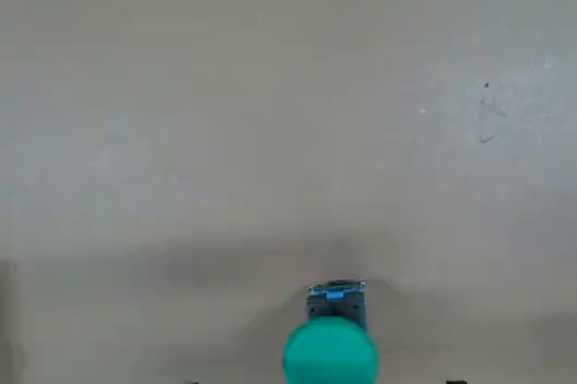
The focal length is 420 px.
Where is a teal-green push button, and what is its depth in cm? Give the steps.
Position in the image: (331, 355)
Endpoints: (284, 362), (377, 362)
Size in the image = 377 - 284 = 93 px
True size ~ 3.8 cm
Depth = focal length * true size / size in the image = 420 * 3.8 / 93 = 17.2 cm
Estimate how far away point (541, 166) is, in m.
0.227
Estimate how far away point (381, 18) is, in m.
0.222
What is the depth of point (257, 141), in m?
0.233
